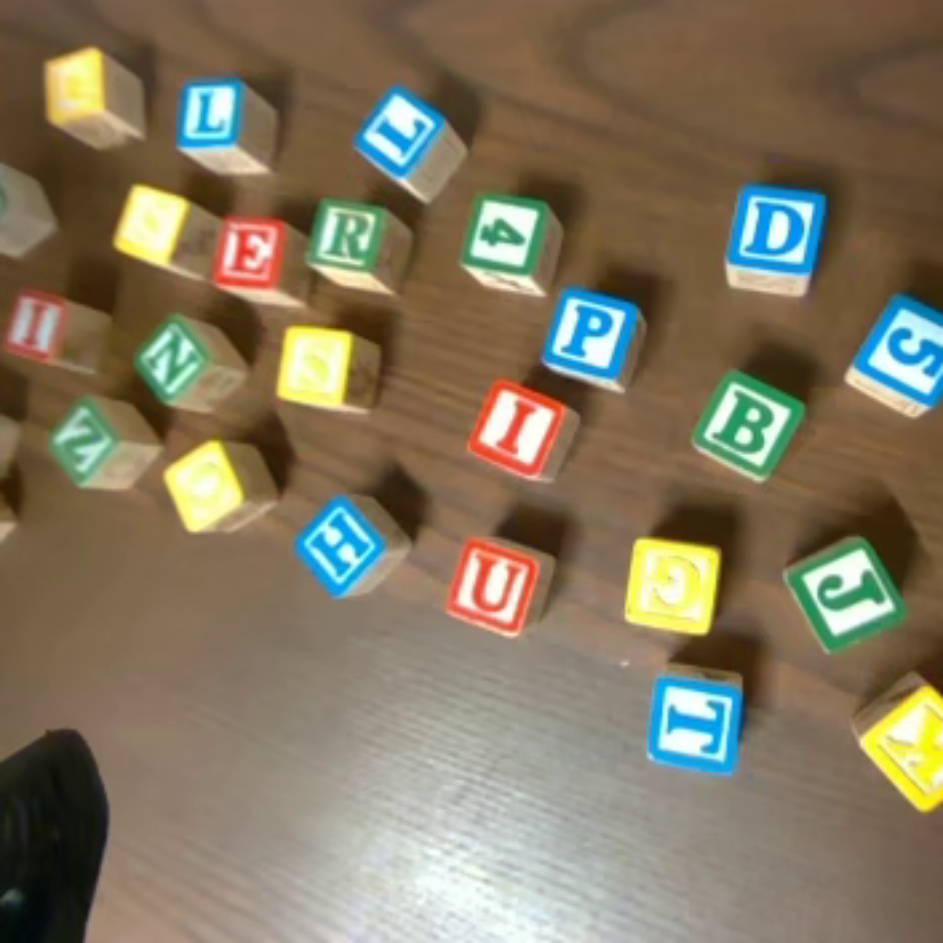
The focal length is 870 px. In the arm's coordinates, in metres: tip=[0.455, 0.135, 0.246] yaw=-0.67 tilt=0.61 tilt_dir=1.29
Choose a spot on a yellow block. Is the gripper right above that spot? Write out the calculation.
Yellow block: at (674, 567)
Going straight down, the gripper lands at: (678, 634)
Gap right in the picture: about 0.001 m
Gap up in the picture: about 0.025 m
Picture right, in the arm's axes = (cos(yaw), sin(yaw)) = (cos(-0.67), sin(-0.67)) = (0.784, -0.621)
Picture up, in the arm's axes = (-sin(yaw), cos(yaw)) = (0.621, 0.784)
Move = gap right * picture right + gap up * picture up = 0.001 * (0.784, -0.621) + 0.025 * (0.621, 0.784) = (0.016, 0.019) m
Goal = tip + move = (0.455, 0.135) + (0.016, 0.019) = (0.471, 0.154) m
Distance to move = sqrt(0.016^2 + 0.019^2) = 0.025 m
Lined up (within 0.02 m)? 0.025 >= 0.02, so no
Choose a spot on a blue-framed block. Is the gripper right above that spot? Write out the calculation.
Blue-framed block: at (693, 706)
Going straight down, the gripper lands at: (678, 634)
Gap right in the picture: about 0.007 m
Gap up in the picture: about -0.023 m
Picture right, in the arm's axes = (cos(yaw), sin(yaw)) = (cos(-0.67), sin(-0.67)) = (0.784, -0.621)
Picture up, in the arm's axes = (-sin(yaw), cos(yaw)) = (0.621, 0.784)
Move = gap right * picture right + gap up * picture up = 0.007 * (0.784, -0.621) + (-0.023) * (0.621, 0.784) = (-0.009, -0.022) m
Goal = tip + move = (0.455, 0.135) + (-0.009, -0.022) = (0.446, 0.113) m
Distance to move = sqrt((-0.009)^2 + (-0.022)^2) = 0.024 m
Lined up (within 0.02 m)? 0.024 >= 0.02, so no
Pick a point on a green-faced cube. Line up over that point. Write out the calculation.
Green-faced cube: at (842, 586)
Going straight down, the gripper lands at: (678, 634)
Gap right in the picture: about 0.058 m
Gap up in the picture: about 0.019 m
Picture right, in the arm's axes = (cos(yaw), sin(yaw)) = (cos(-0.67), sin(-0.67)) = (0.784, -0.621)
Picture up, in the arm's axes = (-sin(yaw), cos(yaw)) = (0.621, 0.784)
Move = gap right * picture right + gap up * picture up = 0.058 * (0.784, -0.621) + 0.019 * (0.621, 0.784) = (0.057, -0.021) m
Goal = tip + move = (0.455, 0.135) + (0.057, -0.021) = (0.512, 0.114) m
Distance to move = sqrt(0.057^2 + (-0.021)^2) = 0.061 m
Lined up to begin with (within 0.02 m)? 0.061 >= 0.02, so no
